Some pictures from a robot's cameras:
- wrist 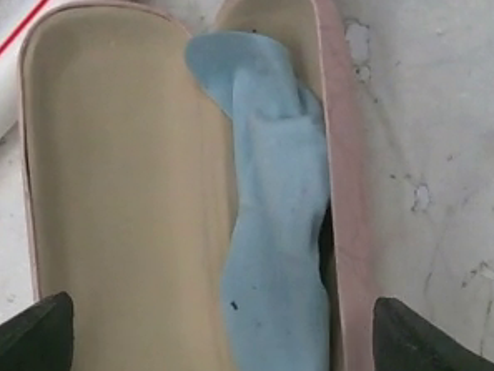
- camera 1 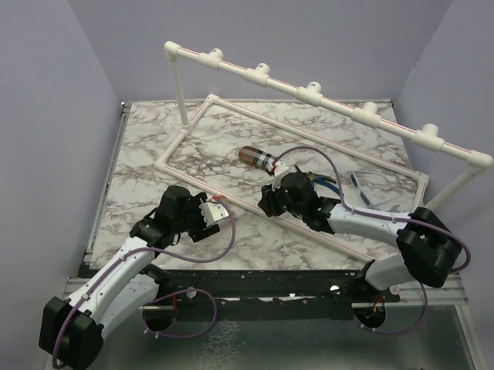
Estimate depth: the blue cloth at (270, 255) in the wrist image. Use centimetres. Roughly 19.4 cm
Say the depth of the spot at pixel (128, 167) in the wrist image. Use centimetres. Roughly 22.8 cm
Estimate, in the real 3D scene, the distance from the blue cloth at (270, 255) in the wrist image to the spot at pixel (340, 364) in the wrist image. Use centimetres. Roughly 3.8 cm
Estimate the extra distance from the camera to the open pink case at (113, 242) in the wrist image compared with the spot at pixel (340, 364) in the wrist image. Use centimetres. Roughly 4.2 cm
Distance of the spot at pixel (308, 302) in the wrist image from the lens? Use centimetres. Roughly 18.0 cm
